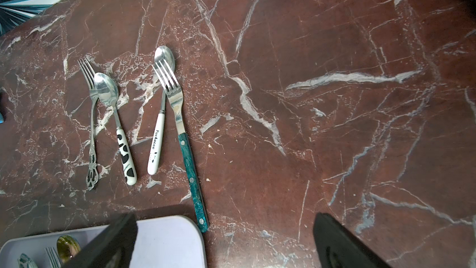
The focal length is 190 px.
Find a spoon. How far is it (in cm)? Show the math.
Location: (104, 84)
Edges: (101, 73), (136, 179)
Span in pixels = sqrt((136 - 101)^2 + (179 - 73)^2) = 112 px
Real span ≈ 17.1 cm
Depth = focal length * real span / span in pixels = 190 * 17.1 / 112 = 29.0 cm
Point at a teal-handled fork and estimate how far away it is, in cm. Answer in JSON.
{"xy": [163, 70], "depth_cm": 28.2}
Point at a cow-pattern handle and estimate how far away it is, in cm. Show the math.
Location: (129, 169)
Edges: (118, 128), (133, 185)
Span in pixels = sqrt((133 - 118)^2 + (185 - 128)^2) = 59 px
Real span ≈ 8.6 cm
Depth = focal length * real span / span in pixels = 190 * 8.6 / 59 = 27.7 cm
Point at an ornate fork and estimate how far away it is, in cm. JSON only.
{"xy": [91, 180], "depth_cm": 30.0}
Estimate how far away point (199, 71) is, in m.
0.28
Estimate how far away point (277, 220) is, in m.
0.21
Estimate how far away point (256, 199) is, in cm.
22.1
